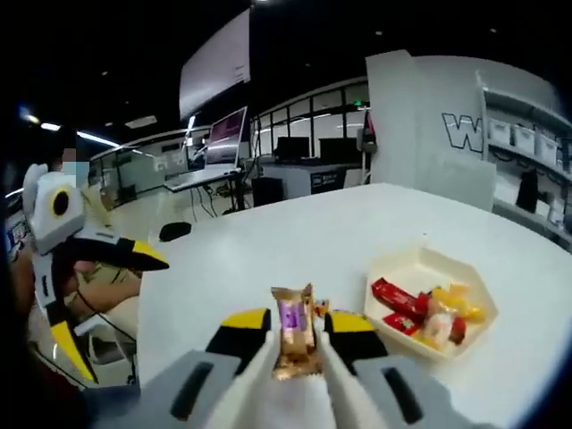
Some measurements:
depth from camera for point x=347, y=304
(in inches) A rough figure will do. 9 inches
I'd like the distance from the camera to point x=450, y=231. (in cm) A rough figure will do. 39 centimeters
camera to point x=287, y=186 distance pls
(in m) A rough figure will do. 2.53 meters
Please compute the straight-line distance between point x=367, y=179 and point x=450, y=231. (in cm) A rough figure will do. 234 centimeters
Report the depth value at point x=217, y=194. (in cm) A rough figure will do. 426 centimeters
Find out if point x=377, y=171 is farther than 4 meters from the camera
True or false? false
